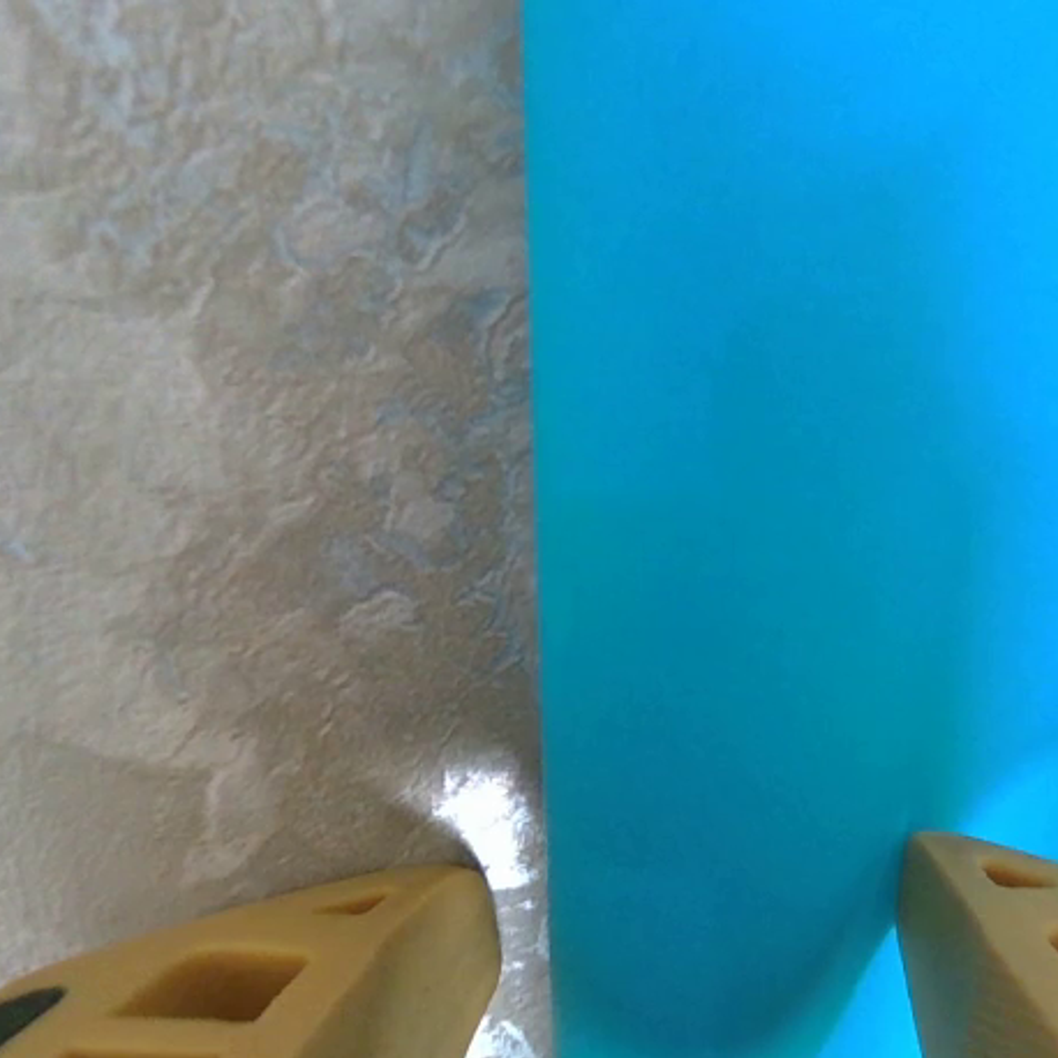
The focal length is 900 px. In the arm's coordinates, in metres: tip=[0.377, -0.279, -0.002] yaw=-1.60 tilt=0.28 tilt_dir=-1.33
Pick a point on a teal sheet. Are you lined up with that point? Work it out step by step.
Teal sheet: at (945, 310)
Going straight down, the gripper lands at: (670, 877)
Gap right in the picture: about 0.024 m
Gap up in the picture: about 0.057 m
Picture right, in the arm's axes = (cos(yaw), sin(yaw)) = (cos(-1.60), sin(-1.60)) = (-0.029, -1.000)
Picture up, in the arm's axes = (-sin(yaw), cos(yaw)) = (1.000, -0.029)
Move = gap right * picture right + gap up * picture up = 0.024 * (-0.029, -1.000) + 0.057 * (1.000, -0.029) = (0.056, -0.026) m
Target = tip + move = (0.377, -0.279) + (0.056, -0.026) = (0.433, -0.305) m
Length of the move = sqrt(0.056^2 + (-0.026)^2) = 0.062 m
Lined up (within 0.02 m)? 0.062 >= 0.02, so no
